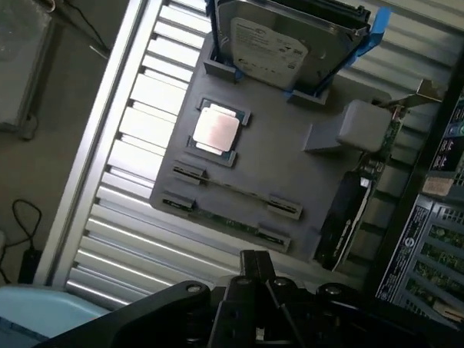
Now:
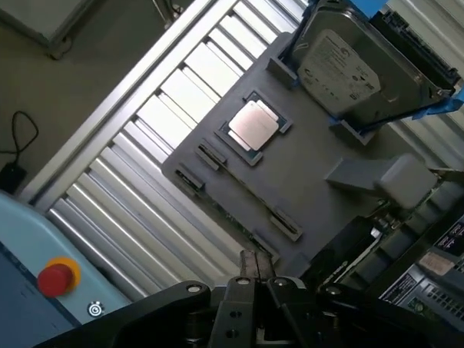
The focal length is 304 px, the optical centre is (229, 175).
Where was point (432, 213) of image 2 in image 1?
[415, 139]
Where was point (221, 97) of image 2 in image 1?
[177, 116]
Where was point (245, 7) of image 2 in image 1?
[164, 25]
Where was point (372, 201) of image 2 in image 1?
[354, 153]
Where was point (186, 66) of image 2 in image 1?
[134, 101]
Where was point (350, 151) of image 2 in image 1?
[316, 115]
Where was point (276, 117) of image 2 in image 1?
[233, 113]
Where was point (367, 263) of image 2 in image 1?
[375, 211]
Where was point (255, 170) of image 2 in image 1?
[235, 170]
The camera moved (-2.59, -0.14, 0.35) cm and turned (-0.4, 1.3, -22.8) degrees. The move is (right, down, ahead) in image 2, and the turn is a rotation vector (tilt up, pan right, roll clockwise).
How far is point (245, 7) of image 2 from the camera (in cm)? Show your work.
In image 1: (164, 25)
Lens distortion: small
Corrected for the turn = (164, 25) rotated by (0.4, -1.3, 22.8) degrees = (221, 7)
Disparity in x = 221 − 245 = -24 px
Pixels from centre = 221 − 229 = -8 px
Depth = (focal length × move right − pixels from centre × move ahead) / disparity = (304 × (-2.59) − (-8) × 0.35) / (-24) = (-787.36 − (-2.8)) / (-24) = -784.56 / (-24) = 32.7 cm
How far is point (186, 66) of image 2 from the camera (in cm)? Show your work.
In image 1: (134, 101)
Lens distortion: small
Corrected for the turn = (134, 101) rotated by (0.4, -1.3, 22.8) degrees = (163, 66)
Disparity in x = 163 − 186 = -23 px
Pixels from centre = 163 − 229 = -66 px
Depth = (focal length × move right − pixels from centre × move ahead) / disparity = (304 × (-2.59) − (-66) × 0.35) / (-23) = (-787.36 − (-23.1)) / (-23) = -764.26 / (-23) = 33.2 cm
